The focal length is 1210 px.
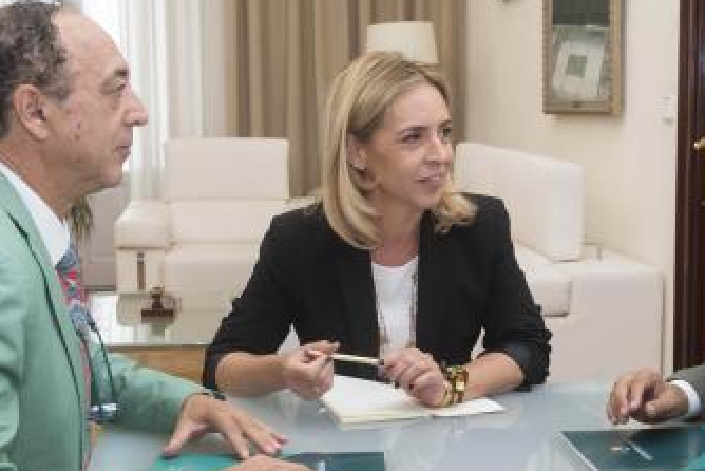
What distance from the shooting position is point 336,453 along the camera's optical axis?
1.63 metres

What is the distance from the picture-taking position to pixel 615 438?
5.32 ft

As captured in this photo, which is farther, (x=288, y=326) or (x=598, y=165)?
(x=598, y=165)

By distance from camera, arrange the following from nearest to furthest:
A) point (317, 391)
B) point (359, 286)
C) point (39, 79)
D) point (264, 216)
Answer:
point (39, 79)
point (317, 391)
point (359, 286)
point (264, 216)

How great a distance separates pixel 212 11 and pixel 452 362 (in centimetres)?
558

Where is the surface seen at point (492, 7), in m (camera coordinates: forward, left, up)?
(6.95, -0.81, 1.31)

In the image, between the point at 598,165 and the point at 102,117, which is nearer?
the point at 102,117

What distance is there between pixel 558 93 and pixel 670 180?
1.28m

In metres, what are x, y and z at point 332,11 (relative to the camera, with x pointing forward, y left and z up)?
(7.47, 0.12, 1.37)

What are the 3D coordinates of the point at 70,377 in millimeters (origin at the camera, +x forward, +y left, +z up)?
(1465, 335, -169)

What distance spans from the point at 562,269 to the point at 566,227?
0.17m

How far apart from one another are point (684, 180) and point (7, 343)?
3.28 meters

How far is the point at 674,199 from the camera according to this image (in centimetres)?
425

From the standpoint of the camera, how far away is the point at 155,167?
24.7 feet

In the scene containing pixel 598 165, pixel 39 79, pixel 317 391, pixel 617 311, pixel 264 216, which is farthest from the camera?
pixel 264 216

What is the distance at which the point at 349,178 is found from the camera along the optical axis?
231cm

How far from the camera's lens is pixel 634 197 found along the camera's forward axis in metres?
4.70

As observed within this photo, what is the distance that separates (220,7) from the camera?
7.52m

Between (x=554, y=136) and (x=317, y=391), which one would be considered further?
(x=554, y=136)

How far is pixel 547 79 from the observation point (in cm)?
565

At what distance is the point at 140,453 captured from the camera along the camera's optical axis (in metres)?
1.69

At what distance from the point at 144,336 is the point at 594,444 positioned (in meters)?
2.55

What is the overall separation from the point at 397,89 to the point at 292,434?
0.81 metres
